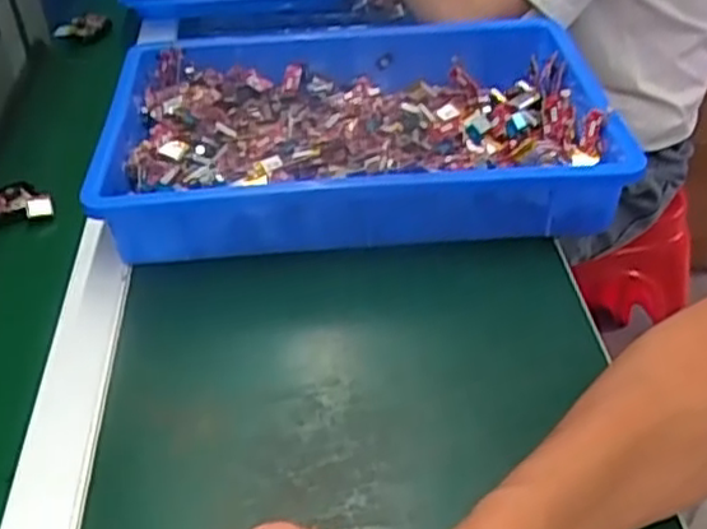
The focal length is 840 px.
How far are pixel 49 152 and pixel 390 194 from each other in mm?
745

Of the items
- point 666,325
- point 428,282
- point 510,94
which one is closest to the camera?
point 666,325

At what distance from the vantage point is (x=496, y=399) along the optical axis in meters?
0.486

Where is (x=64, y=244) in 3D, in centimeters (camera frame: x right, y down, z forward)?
(-22.9, -1.6, 65.9)

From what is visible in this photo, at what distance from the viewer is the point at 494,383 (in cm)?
50.2

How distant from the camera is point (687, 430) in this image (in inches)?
15.52

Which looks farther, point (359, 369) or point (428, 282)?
point (428, 282)

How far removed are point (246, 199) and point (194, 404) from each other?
0.137 m

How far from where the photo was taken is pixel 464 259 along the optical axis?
57.6cm

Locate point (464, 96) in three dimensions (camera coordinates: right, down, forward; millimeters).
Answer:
(91, -139, 692)

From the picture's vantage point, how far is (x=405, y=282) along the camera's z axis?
1.856 ft

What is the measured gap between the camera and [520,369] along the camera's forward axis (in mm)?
509

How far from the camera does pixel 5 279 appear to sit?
672 millimetres

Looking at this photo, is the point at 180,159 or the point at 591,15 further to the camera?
the point at 591,15

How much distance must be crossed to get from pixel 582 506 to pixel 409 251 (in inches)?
10.00

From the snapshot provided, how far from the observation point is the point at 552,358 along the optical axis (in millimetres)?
506

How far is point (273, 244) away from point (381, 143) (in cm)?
12.2

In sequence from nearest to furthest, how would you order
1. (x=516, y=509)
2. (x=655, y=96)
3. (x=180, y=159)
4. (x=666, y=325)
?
(x=516, y=509) → (x=666, y=325) → (x=180, y=159) → (x=655, y=96)

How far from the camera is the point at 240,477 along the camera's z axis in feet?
1.442

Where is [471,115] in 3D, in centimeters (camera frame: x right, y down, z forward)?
(9.3, -11.8, 66.2)

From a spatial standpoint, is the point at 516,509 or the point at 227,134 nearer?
the point at 516,509

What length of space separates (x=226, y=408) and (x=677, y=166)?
0.736 metres

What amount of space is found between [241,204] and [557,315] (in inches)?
8.44
